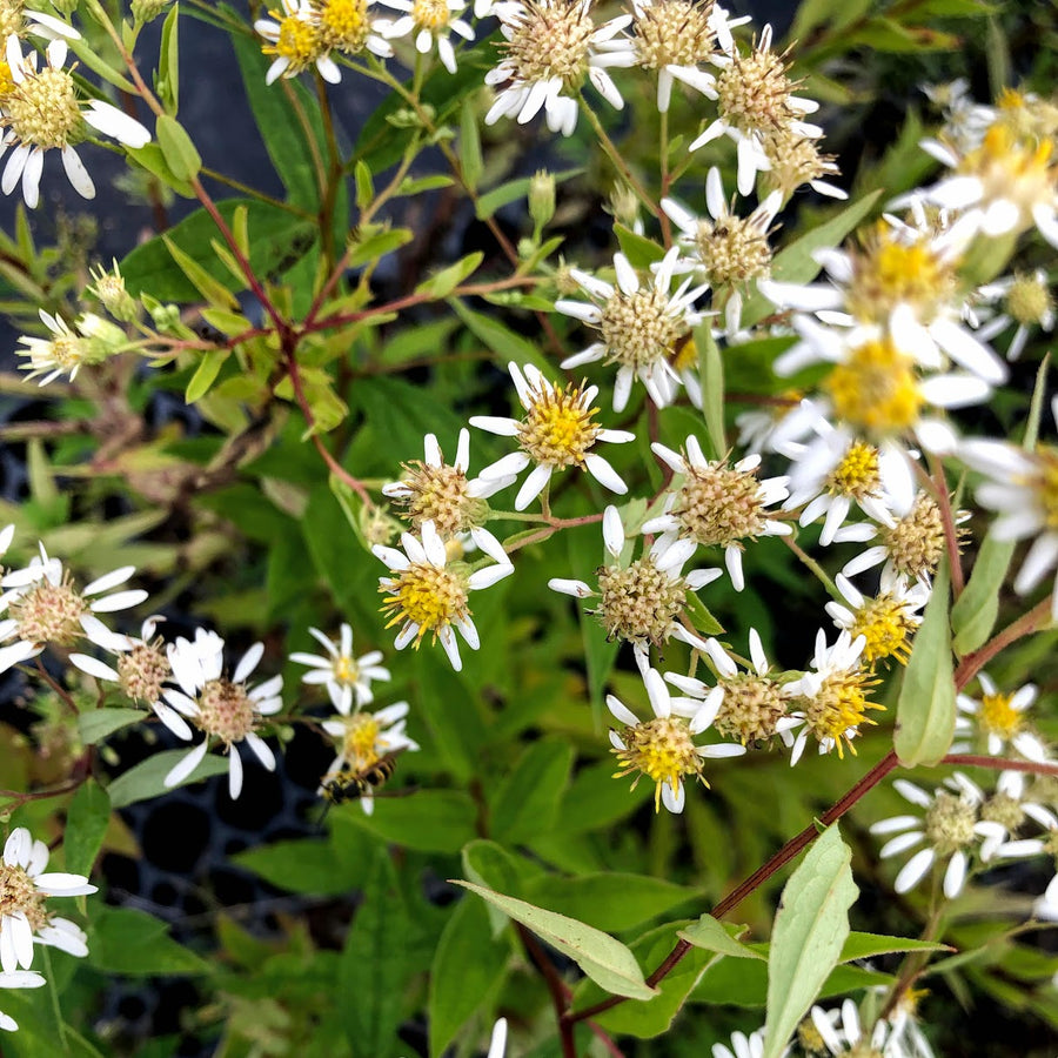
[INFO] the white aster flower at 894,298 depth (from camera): 4.5 in
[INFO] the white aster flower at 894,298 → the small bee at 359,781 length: 4.1 in
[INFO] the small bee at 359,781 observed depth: 7.4 in
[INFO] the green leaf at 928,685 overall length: 0.7 in
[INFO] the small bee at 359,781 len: 0.5 in
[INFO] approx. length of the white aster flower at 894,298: 0.8 in
